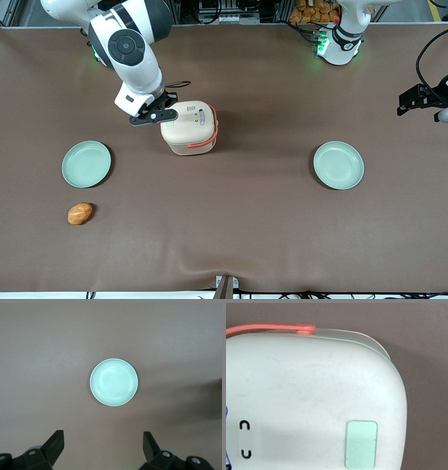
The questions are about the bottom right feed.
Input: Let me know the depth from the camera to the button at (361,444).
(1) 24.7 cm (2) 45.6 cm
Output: 1
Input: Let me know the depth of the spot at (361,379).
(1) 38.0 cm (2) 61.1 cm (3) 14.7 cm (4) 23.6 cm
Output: 4
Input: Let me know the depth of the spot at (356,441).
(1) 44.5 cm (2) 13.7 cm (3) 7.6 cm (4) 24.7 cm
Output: 4
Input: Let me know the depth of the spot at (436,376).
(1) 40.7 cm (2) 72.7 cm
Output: 1
